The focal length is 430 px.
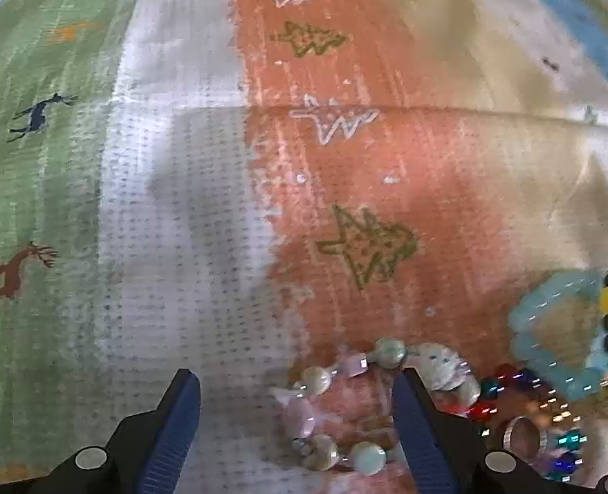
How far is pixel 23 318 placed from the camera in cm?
12.7

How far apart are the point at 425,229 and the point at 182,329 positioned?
0.106m

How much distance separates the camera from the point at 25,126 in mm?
167

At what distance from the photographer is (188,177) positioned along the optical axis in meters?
0.168

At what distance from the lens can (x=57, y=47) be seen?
19.8cm

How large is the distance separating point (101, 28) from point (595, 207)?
0.308 metres

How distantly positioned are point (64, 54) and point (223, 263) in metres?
0.164

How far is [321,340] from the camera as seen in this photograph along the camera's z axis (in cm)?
14.4

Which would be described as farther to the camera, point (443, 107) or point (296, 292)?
point (443, 107)

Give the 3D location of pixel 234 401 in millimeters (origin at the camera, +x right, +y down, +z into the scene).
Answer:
(-22, 49, 128)

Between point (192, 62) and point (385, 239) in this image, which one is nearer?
point (385, 239)

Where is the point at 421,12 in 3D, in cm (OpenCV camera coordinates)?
(8.5, -17.1, 26.8)

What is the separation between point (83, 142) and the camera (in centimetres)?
16.7

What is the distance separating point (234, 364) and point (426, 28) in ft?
0.820

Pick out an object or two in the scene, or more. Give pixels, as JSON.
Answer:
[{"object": "ring", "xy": [523, 434]}]

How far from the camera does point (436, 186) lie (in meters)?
0.189

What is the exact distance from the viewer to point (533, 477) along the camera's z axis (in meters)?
0.066

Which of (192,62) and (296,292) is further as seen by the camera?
(192,62)
